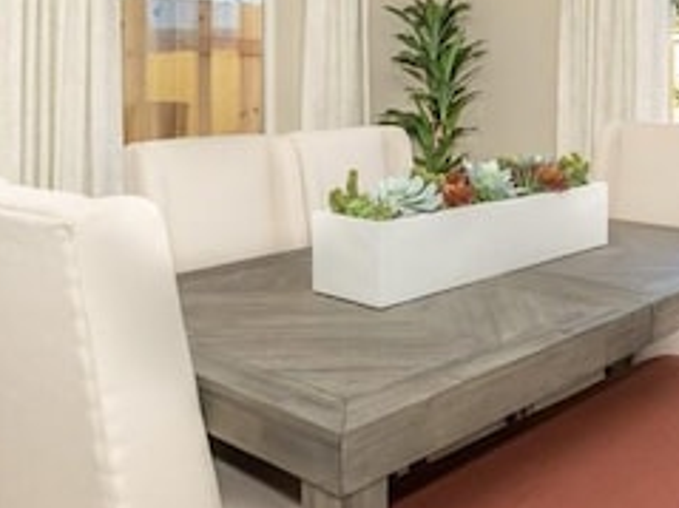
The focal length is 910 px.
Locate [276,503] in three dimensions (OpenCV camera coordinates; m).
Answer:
(-0.10, 0.43, 1.67)

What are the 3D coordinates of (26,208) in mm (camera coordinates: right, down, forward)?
(-444, -70, 1358)

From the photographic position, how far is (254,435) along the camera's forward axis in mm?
1440

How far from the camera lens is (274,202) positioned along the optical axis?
8.62 feet

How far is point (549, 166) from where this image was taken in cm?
231

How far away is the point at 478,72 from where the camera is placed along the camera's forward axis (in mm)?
4315

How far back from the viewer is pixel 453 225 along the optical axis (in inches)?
77.3

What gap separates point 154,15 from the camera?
354cm

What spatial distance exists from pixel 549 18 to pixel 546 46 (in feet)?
0.42

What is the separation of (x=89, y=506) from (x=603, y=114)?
113 inches

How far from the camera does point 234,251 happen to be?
2.52m

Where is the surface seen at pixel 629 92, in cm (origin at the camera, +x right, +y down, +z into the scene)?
(119, -67, 360)

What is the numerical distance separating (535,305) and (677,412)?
475 millimetres

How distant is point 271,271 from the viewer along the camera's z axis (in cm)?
224

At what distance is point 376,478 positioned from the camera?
1.33 meters

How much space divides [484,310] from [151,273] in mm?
711

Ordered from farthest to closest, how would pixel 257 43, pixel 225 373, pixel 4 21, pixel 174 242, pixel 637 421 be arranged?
1. pixel 257 43
2. pixel 4 21
3. pixel 174 242
4. pixel 637 421
5. pixel 225 373

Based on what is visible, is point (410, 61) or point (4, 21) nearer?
point (4, 21)

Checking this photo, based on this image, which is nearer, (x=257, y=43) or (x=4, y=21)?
(x=4, y=21)

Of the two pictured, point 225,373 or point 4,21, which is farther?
point 4,21

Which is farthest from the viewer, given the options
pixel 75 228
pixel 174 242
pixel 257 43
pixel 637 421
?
pixel 257 43

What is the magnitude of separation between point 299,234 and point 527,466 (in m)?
1.12

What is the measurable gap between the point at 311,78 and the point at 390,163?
1.03m
